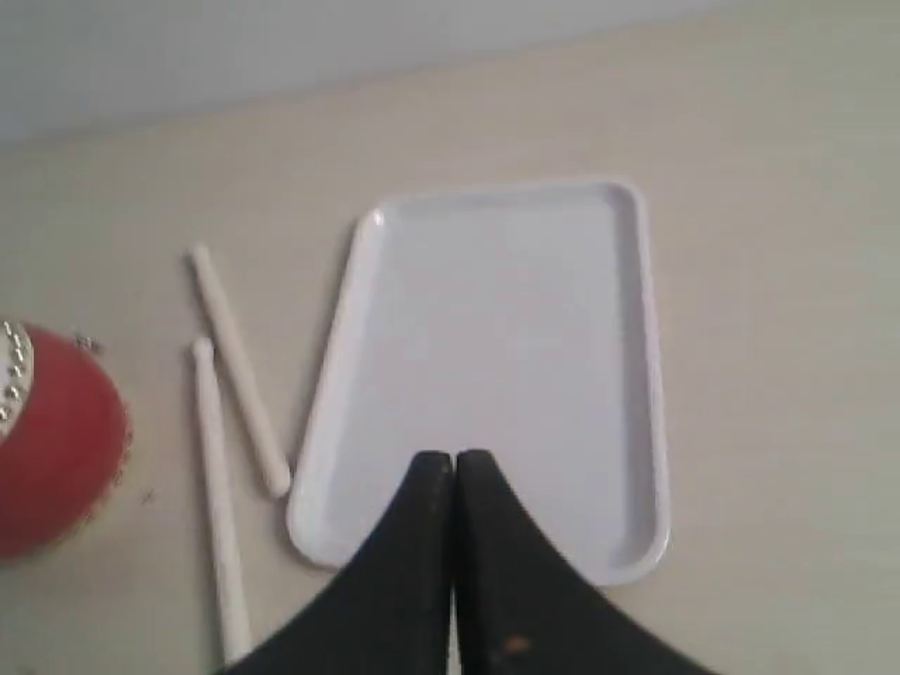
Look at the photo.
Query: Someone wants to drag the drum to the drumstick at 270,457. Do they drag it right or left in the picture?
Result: Right
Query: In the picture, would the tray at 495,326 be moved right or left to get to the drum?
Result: Left
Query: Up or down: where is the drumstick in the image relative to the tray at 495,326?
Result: Down
